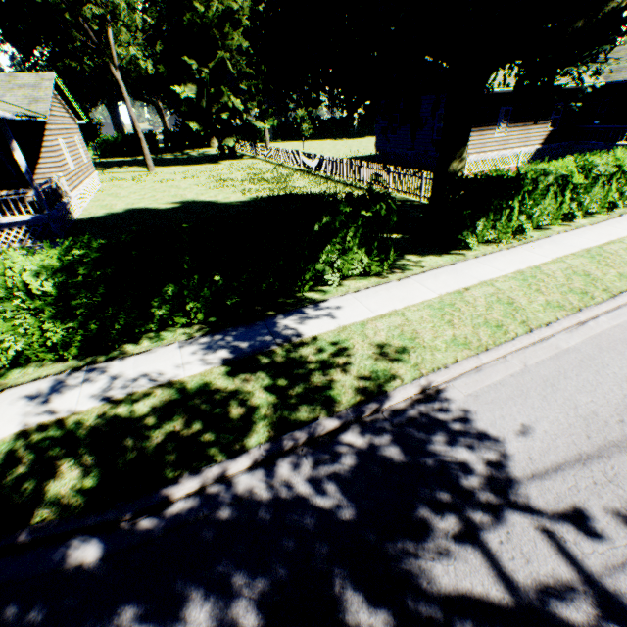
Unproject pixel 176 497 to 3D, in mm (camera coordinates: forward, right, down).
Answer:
(3842, -1675, 2251)

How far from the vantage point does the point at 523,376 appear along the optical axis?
5219 mm

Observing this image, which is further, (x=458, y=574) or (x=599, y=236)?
(x=599, y=236)

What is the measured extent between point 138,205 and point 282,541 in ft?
65.5

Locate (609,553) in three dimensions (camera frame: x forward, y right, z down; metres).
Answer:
(3.13, 2.96, 2.40)

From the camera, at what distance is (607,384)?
4.96 metres

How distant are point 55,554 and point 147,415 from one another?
179cm

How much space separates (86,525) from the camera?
11.7 feet

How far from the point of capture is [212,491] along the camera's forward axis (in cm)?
392

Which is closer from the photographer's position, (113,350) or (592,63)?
(113,350)

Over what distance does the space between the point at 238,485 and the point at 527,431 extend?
397cm

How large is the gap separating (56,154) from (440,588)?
22.2 metres

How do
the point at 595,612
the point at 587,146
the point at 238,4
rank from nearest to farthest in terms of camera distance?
the point at 595,612
the point at 587,146
the point at 238,4

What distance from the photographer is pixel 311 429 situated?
175 inches

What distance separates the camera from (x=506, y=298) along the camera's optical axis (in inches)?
280

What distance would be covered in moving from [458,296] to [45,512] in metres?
7.96

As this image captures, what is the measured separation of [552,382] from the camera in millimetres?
5070

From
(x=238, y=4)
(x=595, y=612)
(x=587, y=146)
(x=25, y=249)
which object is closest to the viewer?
(x=595, y=612)

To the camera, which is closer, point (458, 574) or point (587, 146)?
point (458, 574)

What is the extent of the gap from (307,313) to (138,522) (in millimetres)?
4590

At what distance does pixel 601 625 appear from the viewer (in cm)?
271

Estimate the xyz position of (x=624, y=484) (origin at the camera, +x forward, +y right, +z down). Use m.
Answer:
(3.68, 3.65, 2.01)

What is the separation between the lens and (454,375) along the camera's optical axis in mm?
5258
